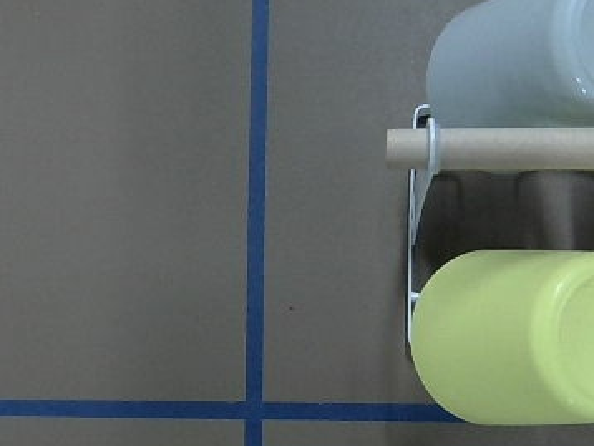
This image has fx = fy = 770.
(1) Identify whichever of pixel [546, 353] and pixel [183, 320] lies farther from the camera.
Solution: pixel [183, 320]
(2) Can you tell me which is farther away, pixel [148, 126] or pixel [472, 272]?
Solution: pixel [148, 126]
(3) Tell me how far into the scene pixel [14, 218] sits, measured from the camera.
Solution: around 0.456 m
(4) the depth at pixel [377, 272]?
Solution: around 0.423 m
